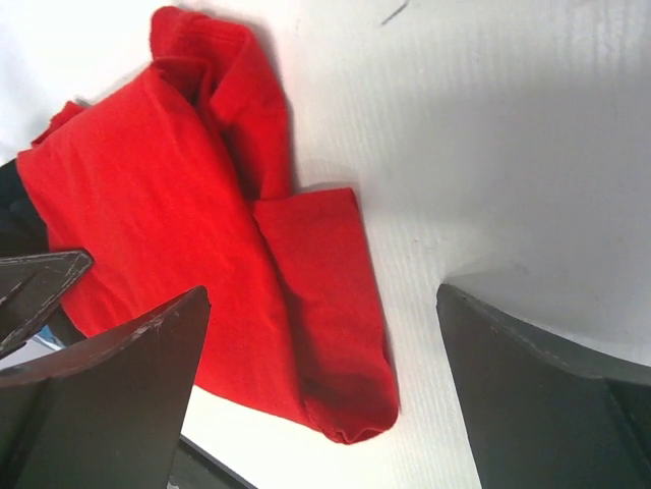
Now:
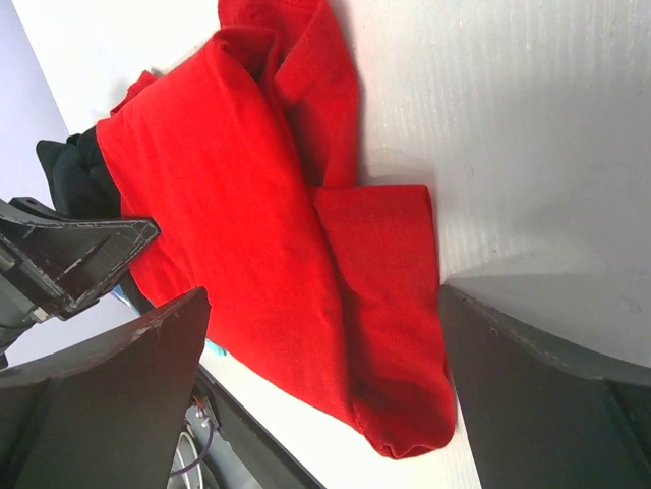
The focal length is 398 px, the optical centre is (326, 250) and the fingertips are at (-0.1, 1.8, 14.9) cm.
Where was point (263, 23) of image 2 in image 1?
[196, 54]
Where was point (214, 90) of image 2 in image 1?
[151, 115]
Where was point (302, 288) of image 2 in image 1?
[247, 296]
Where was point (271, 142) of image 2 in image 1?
[209, 160]
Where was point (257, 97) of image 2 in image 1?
[195, 120]
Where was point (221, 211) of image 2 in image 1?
[160, 231]
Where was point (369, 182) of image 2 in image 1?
[302, 191]
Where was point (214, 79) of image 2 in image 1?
[151, 105]
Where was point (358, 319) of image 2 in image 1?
[302, 320]
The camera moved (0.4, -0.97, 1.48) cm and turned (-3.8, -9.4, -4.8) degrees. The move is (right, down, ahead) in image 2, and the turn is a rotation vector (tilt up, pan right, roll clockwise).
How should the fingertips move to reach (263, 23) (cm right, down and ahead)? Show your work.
In image 1: (196, 54)
Lens distortion: small
Without the rotation = (196, 54) rotated by (3.8, 9.4, 4.8) degrees = (279, 20)
Disparity in x = 279 - 263 = 16 px
Pixels from centre = 279 - 326 = -47 px
Depth = (focal length * move right - pixels from centre * move ahead) / disparity = (398 * 0.4 - (-47) * 1.48) / 16 = (159.2 - (-69.56)) / 16 = 228.76 / 16 = 14.3 cm
Right of the camera = (x - centre x) * depth / focal length = (263 - 326) * 14.3 / 398 = -2.3 cm
Down from the camera = (y - centre y) * depth / focal length = (23 - 250) * 14.3 / 398 = -8.2 cm
From the fingertips = (right, down, depth) - fingertips = (-2.3, -8.2, 14.3) - (-0.1, 1.8, 14.9) = (-2.2, -10.0, -0.6) cm
Between the fingers? no
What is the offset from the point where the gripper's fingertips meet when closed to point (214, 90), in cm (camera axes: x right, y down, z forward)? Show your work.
In image 1: (151, 115)
Lens distortion: small
Without the rotation = (151, 115) rotated by (3.8, 9.4, 4.8) degrees = (233, 82)
Disparity in x = 233 - 214 = 19 px
Pixels from centre = 233 - 326 = -93 px
Depth = (focal length * move right - pixels from centre * move ahead) / disparity = (398 * 0.4 - (-93) * 1.48) / 19 = (159.2 - (-137.64)) / 19 = 296.84 / 19 = 15.6 cm
Right of the camera = (x - centre x) * depth / focal length = (214 - 326) * 15.6 / 398 = -4.4 cm
Down from the camera = (y - centre y) * depth / focal length = (90 - 250) * 15.6 / 398 = -6.3 cm
From the fingertips = (right, down, depth) - fingertips = (-4.4, -6.3, 15.6) - (-0.1, 1.8, 14.9) = (-4.3, -8.1, 0.7) cm
Between the fingers? no
